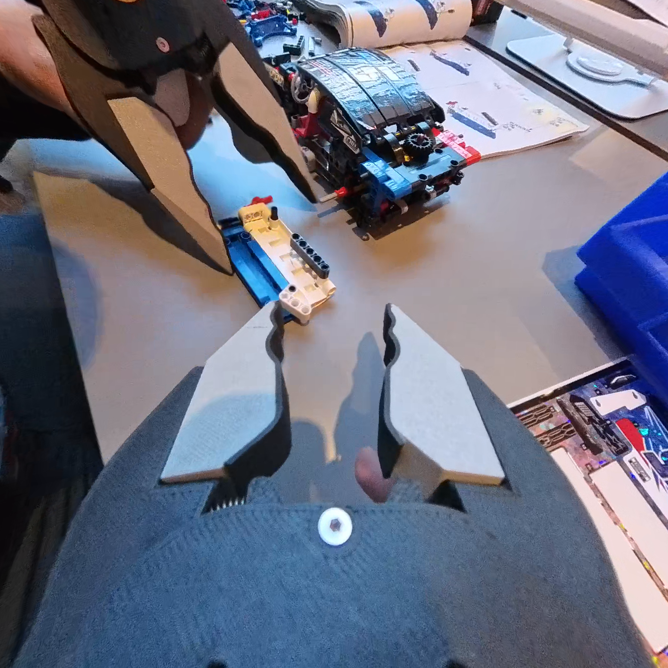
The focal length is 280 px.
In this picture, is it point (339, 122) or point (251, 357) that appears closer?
point (251, 357)

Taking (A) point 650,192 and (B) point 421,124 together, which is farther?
(B) point 421,124

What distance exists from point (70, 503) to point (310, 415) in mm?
209

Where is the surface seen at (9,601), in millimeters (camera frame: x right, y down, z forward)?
(-208, 172, 180)

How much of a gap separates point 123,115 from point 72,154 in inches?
6.77

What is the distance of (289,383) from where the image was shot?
17.0 centimetres

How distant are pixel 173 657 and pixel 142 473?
0.03 m

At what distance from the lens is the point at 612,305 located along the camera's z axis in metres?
0.19

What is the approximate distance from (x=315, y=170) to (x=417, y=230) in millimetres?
111

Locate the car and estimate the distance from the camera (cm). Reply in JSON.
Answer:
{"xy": [372, 126], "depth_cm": 19.6}

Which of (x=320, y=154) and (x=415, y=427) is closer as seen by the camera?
(x=415, y=427)

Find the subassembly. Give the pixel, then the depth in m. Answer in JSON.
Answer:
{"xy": [278, 260], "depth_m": 0.197}

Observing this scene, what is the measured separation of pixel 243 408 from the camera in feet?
0.25

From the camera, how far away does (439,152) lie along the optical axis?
0.691 ft

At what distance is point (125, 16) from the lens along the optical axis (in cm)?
13.4

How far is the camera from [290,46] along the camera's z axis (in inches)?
14.18

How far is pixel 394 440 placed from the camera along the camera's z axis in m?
0.07

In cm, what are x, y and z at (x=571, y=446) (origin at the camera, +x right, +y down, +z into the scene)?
(13.9, 6.6, 16.4)

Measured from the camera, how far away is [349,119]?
196 millimetres
